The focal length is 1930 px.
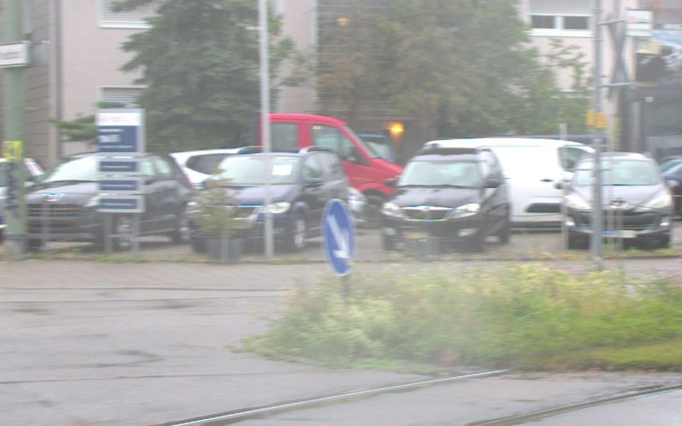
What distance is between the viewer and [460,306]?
14809mm

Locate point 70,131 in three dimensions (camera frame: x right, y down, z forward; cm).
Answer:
(-659, -196, 4689)

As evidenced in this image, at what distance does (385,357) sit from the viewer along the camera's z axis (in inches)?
552

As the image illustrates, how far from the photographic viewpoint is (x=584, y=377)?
13.1 m

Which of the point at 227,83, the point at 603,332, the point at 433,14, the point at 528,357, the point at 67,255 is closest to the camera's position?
the point at 528,357

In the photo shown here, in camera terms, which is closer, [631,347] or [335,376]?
[335,376]

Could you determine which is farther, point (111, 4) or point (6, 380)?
point (111, 4)

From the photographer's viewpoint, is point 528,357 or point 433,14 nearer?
point 528,357

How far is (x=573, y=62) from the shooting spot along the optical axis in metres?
47.5

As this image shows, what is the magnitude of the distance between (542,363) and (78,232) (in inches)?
684

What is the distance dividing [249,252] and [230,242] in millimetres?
312

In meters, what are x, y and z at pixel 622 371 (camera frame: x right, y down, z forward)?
(1.94, 1.09, 13.34)

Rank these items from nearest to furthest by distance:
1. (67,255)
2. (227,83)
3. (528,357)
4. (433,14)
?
1. (528,357)
2. (67,255)
3. (227,83)
4. (433,14)

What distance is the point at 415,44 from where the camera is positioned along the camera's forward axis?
48.6 meters

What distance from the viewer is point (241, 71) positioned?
41.7m

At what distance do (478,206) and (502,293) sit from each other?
14.3m

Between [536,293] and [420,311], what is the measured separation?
134 cm

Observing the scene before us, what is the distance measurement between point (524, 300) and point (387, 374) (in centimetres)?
240

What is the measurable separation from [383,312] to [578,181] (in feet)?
51.2

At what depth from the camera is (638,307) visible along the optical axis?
52.6 ft

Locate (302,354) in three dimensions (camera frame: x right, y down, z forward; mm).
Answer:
(-287, 1065, 14568)

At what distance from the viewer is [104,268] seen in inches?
1040

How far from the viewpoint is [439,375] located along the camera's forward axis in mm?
13356
